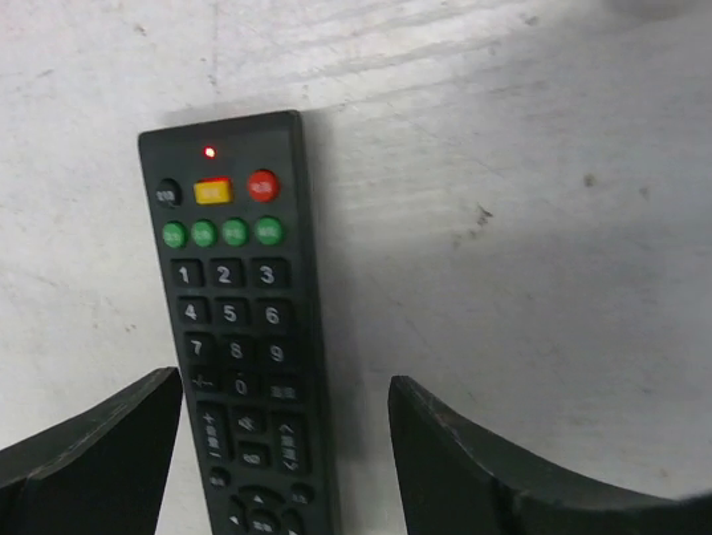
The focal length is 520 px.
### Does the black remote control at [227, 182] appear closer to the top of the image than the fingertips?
Yes

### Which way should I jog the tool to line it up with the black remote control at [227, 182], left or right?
Left

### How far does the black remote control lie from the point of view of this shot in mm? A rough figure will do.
Around 127 millimeters

